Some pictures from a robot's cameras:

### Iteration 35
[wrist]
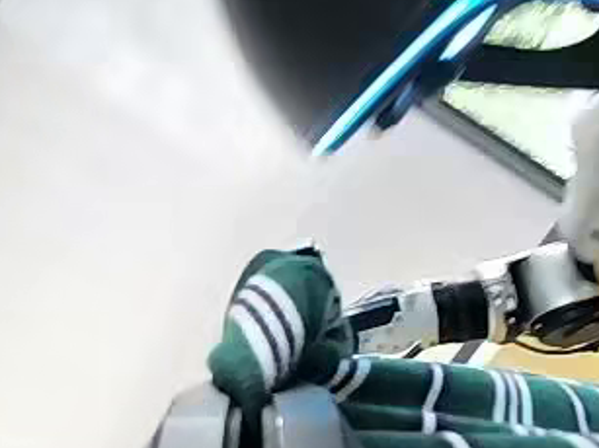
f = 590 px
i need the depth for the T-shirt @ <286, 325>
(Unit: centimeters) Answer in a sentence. I'd say 8.9 cm.
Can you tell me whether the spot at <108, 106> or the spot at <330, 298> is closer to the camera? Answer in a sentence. It looks like the spot at <330, 298> is nearer.
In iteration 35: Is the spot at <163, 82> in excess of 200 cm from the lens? no

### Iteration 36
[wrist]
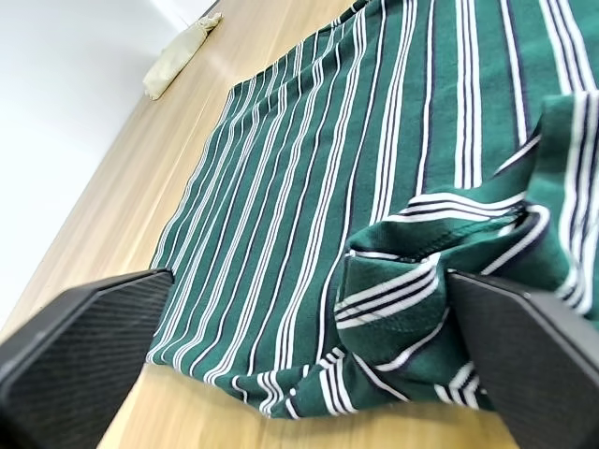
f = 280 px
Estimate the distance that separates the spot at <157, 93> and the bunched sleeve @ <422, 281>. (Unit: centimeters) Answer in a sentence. I get 70.6 cm.
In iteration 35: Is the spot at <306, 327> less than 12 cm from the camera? yes
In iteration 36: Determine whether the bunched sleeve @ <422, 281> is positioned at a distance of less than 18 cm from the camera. yes
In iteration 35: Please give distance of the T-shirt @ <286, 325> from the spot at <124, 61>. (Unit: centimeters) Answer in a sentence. That's roughly 88.4 cm.
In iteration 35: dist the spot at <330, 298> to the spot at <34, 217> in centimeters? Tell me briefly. Just about 89.5 cm.
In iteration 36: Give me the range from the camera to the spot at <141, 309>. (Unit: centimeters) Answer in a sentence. That's 7.5 cm.
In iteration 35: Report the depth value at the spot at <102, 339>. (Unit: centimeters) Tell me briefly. Close to 90.8 cm.
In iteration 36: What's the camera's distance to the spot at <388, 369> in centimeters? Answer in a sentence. It's roughly 9.7 cm from the lens.
